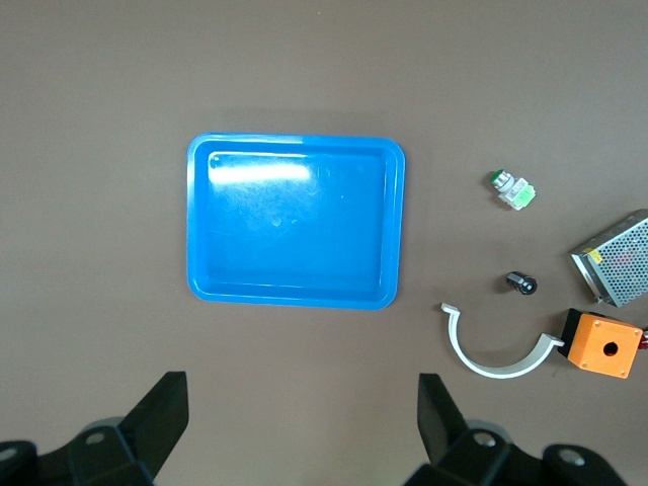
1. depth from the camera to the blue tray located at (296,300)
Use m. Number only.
0.622
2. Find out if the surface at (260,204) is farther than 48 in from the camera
No
